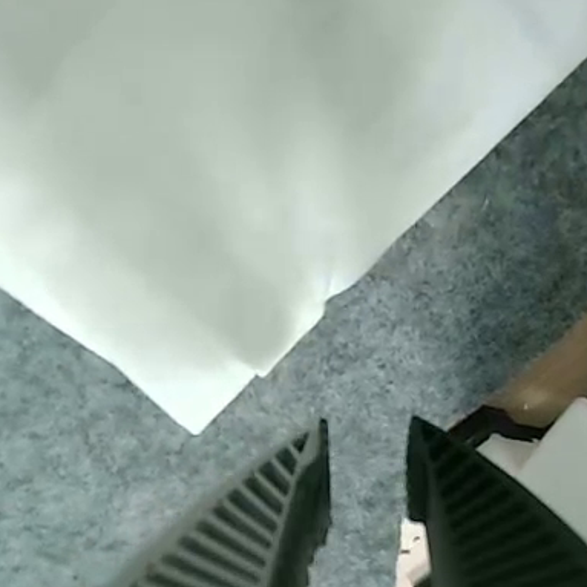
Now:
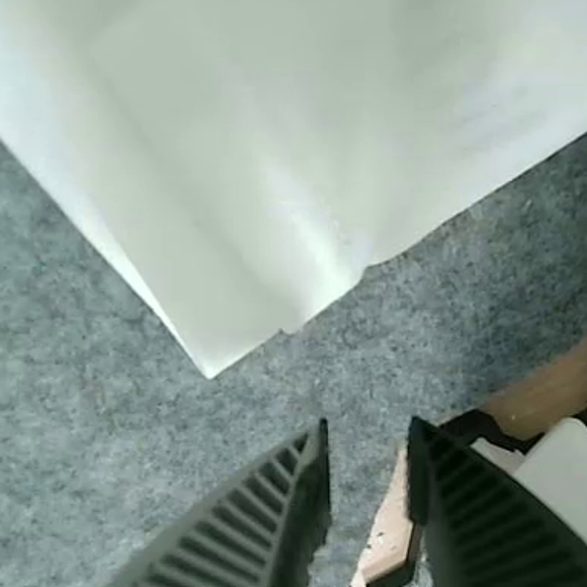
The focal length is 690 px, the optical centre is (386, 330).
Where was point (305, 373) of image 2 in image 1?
[299, 403]
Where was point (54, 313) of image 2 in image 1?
[47, 390]
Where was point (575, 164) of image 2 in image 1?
[528, 156]
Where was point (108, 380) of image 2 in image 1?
[113, 441]
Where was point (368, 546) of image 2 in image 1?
[405, 551]
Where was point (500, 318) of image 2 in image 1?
[483, 318]
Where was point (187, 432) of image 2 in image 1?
[200, 476]
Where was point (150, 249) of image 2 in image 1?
[120, 317]
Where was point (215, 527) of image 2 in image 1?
on the gripper
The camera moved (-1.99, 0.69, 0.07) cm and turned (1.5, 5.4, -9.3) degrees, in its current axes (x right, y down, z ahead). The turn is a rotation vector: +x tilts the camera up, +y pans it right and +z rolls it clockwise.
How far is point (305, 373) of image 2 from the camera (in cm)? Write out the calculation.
In image 1: (299, 403)
Lens distortion: small
Corrected for the turn = (299, 403) rotated by (-1.5, -5.4, 9.3) degrees = (219, 402)
Disparity in x = 219 - 305 = -86 px
Pixels from centre = 219 - 386 = -167 px
Depth = (focal length * move right - pixels from centre * move ahead) / disparity = (690 * (-1.99) - (-167) * 0.07) / (-86) = (-1373.1 - (-11.69)) / (-86) = -1361.41 / (-86) = 15.8 cm
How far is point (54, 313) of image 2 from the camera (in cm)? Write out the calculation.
In image 1: (47, 390)
Lens distortion: small
Corrected for the turn = (47, 390) rotated by (-1.5, -5.4, 9.3) degrees = (-45, 348)
Disparity in x = -45 - 54 = -99 px
Pixels from centre = -45 - 386 = -431 px
Depth = (focal length * move right - pixels from centre * move ahead) / disparity = (690 * (-1.99) - (-431) * 0.07) / (-99) = (-1373.1 - (-30.17)) / (-99) = -1342.93 / (-99) = 13.6 cm
